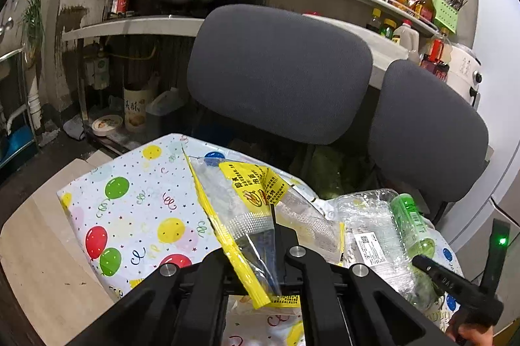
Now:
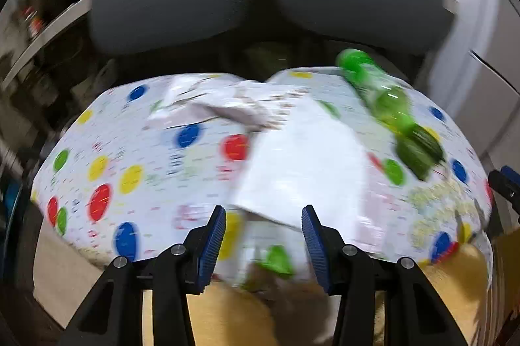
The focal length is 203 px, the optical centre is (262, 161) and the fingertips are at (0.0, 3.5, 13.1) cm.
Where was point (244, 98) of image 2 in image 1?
[324, 223]
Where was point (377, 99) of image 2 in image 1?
[411, 244]
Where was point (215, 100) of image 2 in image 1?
[300, 213]
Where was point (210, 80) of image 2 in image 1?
[295, 188]
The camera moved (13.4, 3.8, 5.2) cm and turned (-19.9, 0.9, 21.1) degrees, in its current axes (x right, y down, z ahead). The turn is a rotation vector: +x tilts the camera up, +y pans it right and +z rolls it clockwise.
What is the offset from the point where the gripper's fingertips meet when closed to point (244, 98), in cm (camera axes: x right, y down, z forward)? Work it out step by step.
Same point in image 1: (324, 223)
Lens distortion: too large to triangulate
Depth by eye ≈ 26.9 cm
Right of the camera ≈ -2.6 cm
Down from the camera ≈ -8.5 cm
Offset = (right, down, depth) − fingertips = (-2.6, -8.5, 26.9) − (0.0, 3.5, 13.1) = (-2.6, -12.0, 13.8) cm
Is that point where the fingertips would close? no
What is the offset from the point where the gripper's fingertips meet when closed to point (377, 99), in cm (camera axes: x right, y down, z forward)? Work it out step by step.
Same point in image 1: (411, 244)
Lens distortion: too large to triangulate
Depth by eye ≈ 25.6 cm
Right of the camera ≈ 16.9 cm
Down from the camera ≈ -9.1 cm
Offset = (right, down, depth) − fingertips = (16.9, -9.1, 25.6) − (0.0, 3.5, 13.1) = (16.9, -12.6, 12.5) cm
Is that point where the fingertips would close? no
